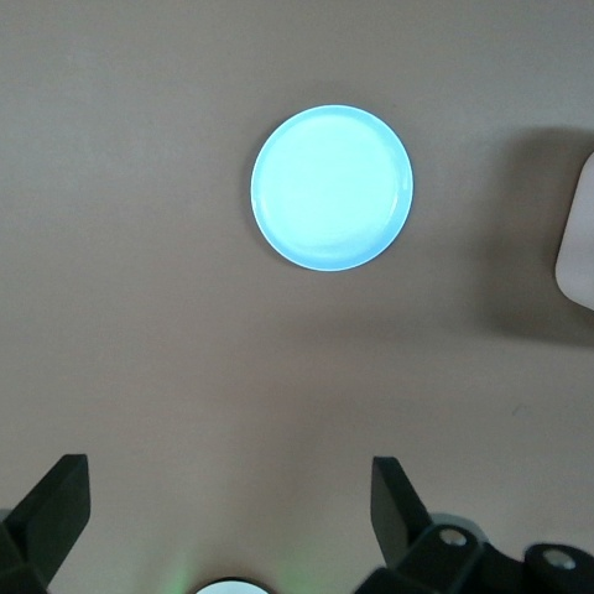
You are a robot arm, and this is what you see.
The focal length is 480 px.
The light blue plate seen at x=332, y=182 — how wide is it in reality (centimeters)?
Roughly 18.5 centimeters.
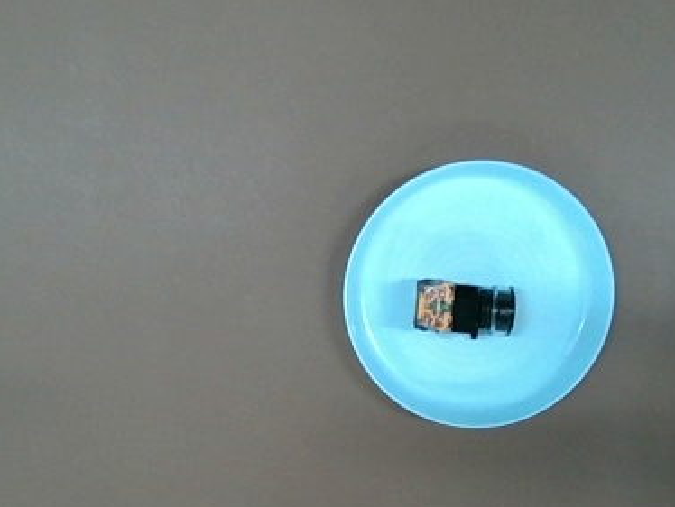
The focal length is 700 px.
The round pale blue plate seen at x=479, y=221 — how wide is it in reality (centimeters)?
Roughly 18.6 centimeters.
